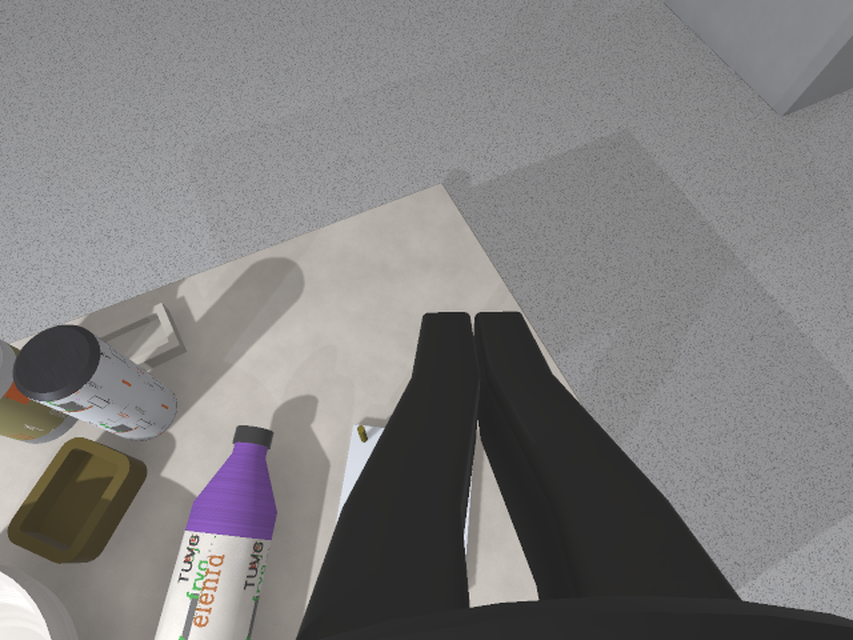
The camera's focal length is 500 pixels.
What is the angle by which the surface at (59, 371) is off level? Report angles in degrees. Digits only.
0
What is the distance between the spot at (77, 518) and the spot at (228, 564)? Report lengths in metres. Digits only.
0.151
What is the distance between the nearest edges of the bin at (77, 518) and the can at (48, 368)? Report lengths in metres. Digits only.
0.011
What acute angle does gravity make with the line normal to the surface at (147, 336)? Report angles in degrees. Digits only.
0
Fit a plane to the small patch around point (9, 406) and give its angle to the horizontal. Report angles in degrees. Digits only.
90
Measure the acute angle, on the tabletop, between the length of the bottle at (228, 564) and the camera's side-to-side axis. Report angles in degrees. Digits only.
84
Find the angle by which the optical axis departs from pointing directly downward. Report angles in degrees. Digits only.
25
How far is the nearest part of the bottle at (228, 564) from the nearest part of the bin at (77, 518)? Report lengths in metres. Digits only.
0.061
